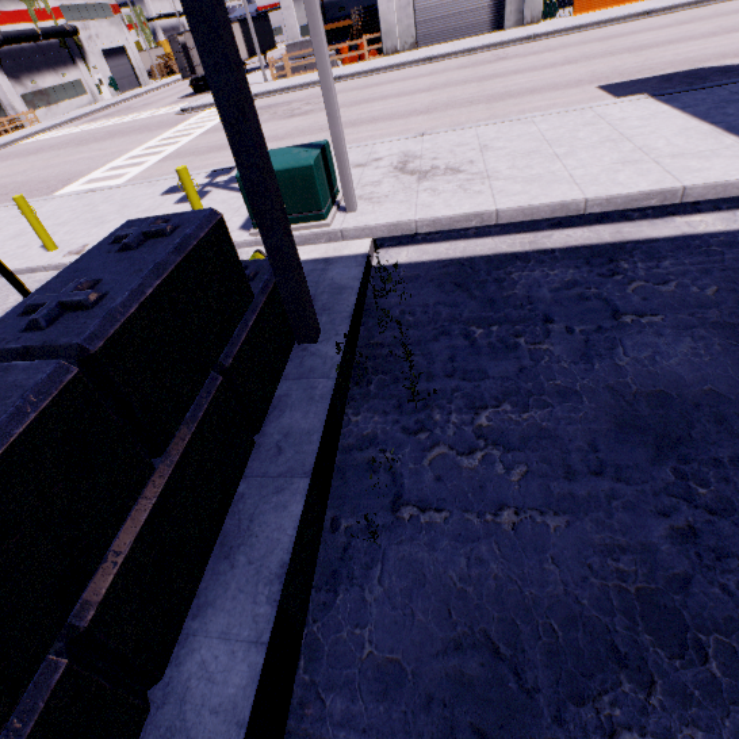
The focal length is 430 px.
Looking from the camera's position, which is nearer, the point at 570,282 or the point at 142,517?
the point at 142,517

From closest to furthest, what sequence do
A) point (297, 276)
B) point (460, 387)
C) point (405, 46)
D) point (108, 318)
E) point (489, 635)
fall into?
point (108, 318)
point (489, 635)
point (297, 276)
point (460, 387)
point (405, 46)

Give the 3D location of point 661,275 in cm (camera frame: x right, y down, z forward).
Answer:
(374, -122, 569)

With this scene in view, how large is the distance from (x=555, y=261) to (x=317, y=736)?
599cm

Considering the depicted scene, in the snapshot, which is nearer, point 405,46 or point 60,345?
point 60,345

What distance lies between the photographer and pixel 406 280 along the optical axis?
661cm

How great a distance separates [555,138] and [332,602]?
360 inches

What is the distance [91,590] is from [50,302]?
5.53 feet

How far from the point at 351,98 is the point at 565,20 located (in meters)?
13.9

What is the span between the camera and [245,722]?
259 centimetres

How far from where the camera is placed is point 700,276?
5548mm

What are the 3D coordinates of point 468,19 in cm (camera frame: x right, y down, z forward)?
(579, -2041, 2451)

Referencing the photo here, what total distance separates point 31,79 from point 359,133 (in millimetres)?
45124

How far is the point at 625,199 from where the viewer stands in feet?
20.9

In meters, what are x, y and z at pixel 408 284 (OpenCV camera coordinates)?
(0.58, -1.29, 6.52)

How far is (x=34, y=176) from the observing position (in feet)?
58.9

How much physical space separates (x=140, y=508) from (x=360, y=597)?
6.30 feet

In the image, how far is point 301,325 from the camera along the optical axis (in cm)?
507

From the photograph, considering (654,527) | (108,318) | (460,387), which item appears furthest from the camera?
(460,387)

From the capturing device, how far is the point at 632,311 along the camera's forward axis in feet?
17.5

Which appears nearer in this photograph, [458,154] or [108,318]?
[108,318]

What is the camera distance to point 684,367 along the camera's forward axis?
15.2ft

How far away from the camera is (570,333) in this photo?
525cm
